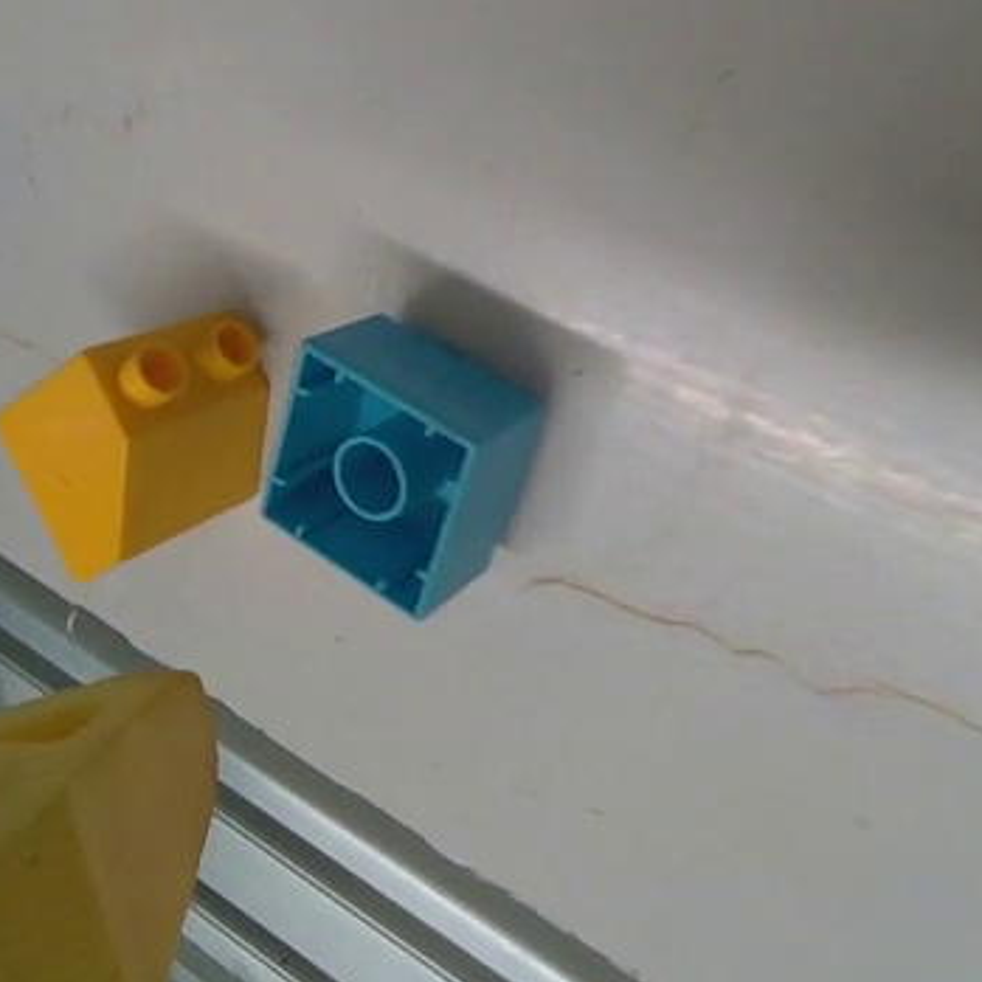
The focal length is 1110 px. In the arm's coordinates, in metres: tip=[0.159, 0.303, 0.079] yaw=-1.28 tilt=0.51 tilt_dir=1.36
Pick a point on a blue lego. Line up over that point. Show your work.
Blue lego: pixel (409, 440)
Where the gripper would land: (823, 483)
Error right in the picture ~ -0.054 m
Error up in the picture ~ 0.004 m
Picture right, in the arm's axes = (cos(yaw), sin(yaw)) = (cos(-1.28), sin(-1.28)) = (0.287, -0.958)
Picture up, in the arm's axes = (-sin(yaw), cos(yaw)) = (0.958, 0.287)
Move = error right * picture right + error up * picture up = -0.054 * (0.287, -0.958) + 0.004 * (0.958, 0.287) = (-0.012, 0.053) m
Goal = tip + move = (0.159, 0.303) + (-0.012, 0.053) = (0.147, 0.356) m
Distance to move = sqrt((-0.012)**2 + 0.053**2) = 0.054 m
Lined up already (within 0.02 m)? 0.054 >= 0.02, so no
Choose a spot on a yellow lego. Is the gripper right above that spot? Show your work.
Yellow lego: pixel (133, 445)
Where the gripper would land: (823, 483)
Error right in the picture ~ -0.098 m
Error up in the picture ~ -0.001 m
Picture right, in the arm's axes = (cos(yaw), sin(yaw)) = (cos(-1.28), sin(-1.28)) = (0.287, -0.958)
Picture up, in the arm's axes = (-sin(yaw), cos(yaw)) = (0.958, 0.287)
Move = error right * picture right + error up * picture up = -0.098 * (0.287, -0.958) + (-0.001) * (0.958, 0.287) = (-0.029, 0.094) m
Goal = tip + move = (0.159, 0.303) + (-0.029, 0.094) = (0.130, 0.397) m
Distance to move = sqrt((-0.029)**2 + 0.094**2) = 0.098 m
Lined up (within 0.02 m)? 0.098 >= 0.02, so no
